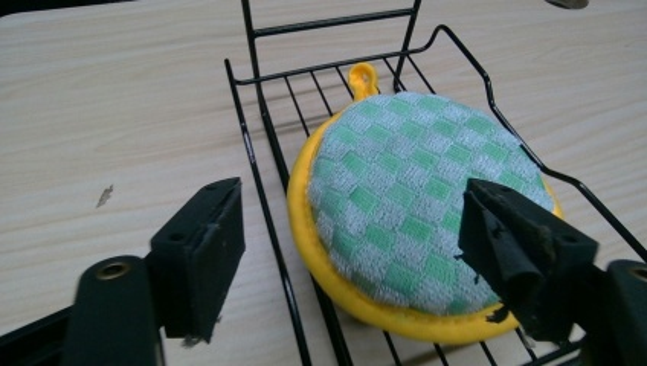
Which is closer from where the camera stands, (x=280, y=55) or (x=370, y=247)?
(x=370, y=247)

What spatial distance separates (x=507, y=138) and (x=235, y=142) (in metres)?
0.162

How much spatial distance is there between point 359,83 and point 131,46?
0.205 m

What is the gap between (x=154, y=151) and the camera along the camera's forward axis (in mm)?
219

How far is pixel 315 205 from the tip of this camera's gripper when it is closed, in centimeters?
2.8

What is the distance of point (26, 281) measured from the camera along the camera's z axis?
172 millimetres

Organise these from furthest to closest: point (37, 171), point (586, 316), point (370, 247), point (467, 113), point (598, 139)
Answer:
1. point (598, 139)
2. point (37, 171)
3. point (467, 113)
4. point (370, 247)
5. point (586, 316)

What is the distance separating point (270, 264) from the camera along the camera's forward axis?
0.595 ft

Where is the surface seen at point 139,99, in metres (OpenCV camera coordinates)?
(-0.136, -0.062, 0.244)

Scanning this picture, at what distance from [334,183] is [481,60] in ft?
0.727

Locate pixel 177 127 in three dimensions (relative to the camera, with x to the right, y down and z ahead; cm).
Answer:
(-10.2, -3.9, 23.1)

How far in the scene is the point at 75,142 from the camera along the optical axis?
221 millimetres

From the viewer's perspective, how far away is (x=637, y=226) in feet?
0.659

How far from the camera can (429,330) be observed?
122 mm

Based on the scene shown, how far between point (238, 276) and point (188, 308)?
0.116 metres

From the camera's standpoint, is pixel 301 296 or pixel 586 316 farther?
pixel 301 296

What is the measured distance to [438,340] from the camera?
0.123 m

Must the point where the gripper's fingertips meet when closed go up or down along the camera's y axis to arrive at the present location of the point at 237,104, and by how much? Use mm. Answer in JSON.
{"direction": "up", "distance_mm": 48}

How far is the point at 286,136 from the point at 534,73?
21.5cm

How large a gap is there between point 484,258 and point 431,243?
0.132ft

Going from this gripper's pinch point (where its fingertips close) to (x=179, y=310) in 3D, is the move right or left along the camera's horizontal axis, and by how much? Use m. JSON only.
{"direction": "left", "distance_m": 0.039}

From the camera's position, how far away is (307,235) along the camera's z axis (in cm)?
14.0

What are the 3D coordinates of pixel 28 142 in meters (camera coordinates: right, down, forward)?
(-0.198, -0.027, 0.220)

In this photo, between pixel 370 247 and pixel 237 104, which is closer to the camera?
pixel 370 247

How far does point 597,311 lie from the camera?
0.061m

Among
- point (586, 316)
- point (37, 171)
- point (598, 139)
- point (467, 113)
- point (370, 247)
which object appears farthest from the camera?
point (598, 139)

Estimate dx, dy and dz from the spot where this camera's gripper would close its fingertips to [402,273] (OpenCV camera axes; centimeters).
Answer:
(1.9, 2.5, 0.5)
